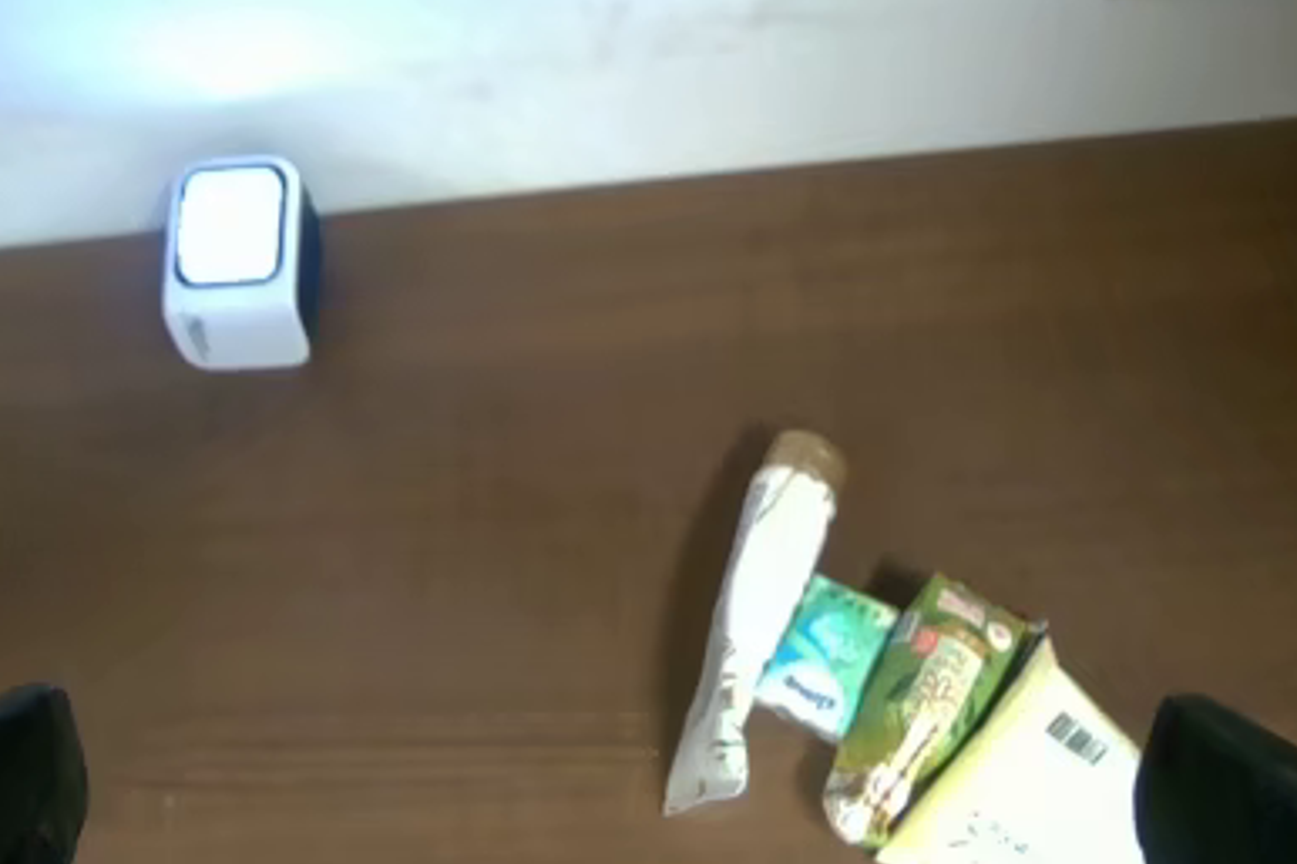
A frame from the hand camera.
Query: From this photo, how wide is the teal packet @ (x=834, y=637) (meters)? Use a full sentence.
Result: Width-wise, the teal packet @ (x=834, y=637) comes in at 0.047 m.
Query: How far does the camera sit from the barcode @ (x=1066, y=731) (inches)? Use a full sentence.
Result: The barcode @ (x=1066, y=731) appears at a camera distance of 19.8 in.
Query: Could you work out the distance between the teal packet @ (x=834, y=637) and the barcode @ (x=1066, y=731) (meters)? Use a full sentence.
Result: distance from the teal packet @ (x=834, y=637) to the barcode @ (x=1066, y=731) is roughly 0.118 m
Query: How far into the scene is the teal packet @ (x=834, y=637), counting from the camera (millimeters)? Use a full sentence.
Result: In this image, the depth of the teal packet @ (x=834, y=637) is roughly 568 mm.
